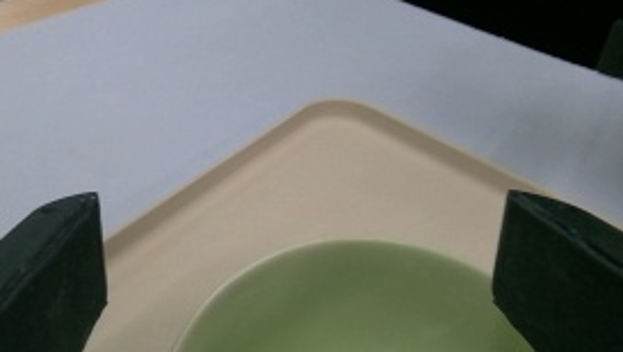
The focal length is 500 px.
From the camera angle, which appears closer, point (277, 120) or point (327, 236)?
point (327, 236)

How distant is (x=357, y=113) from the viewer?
1.067 feet

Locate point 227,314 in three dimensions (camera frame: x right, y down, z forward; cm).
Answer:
(-2.5, 4.0, 14.2)

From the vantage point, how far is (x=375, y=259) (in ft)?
0.536

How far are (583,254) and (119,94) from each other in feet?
0.955

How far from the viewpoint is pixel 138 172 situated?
262 millimetres

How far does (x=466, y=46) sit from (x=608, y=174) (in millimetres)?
164

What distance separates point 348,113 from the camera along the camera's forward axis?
0.326 m

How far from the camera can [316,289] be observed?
0.164m

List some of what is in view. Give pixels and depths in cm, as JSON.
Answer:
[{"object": "beige tray", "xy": [334, 165], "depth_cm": 29.2}]

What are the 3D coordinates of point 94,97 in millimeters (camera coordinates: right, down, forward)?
(-139, -51, 305)

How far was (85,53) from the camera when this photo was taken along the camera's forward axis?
13.43 inches

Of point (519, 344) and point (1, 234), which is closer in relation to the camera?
point (519, 344)

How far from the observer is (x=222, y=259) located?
0.227 meters

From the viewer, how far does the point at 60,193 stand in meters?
0.241

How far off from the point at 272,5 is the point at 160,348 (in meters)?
0.343

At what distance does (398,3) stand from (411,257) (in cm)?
38.5

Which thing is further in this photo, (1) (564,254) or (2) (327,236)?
(2) (327,236)
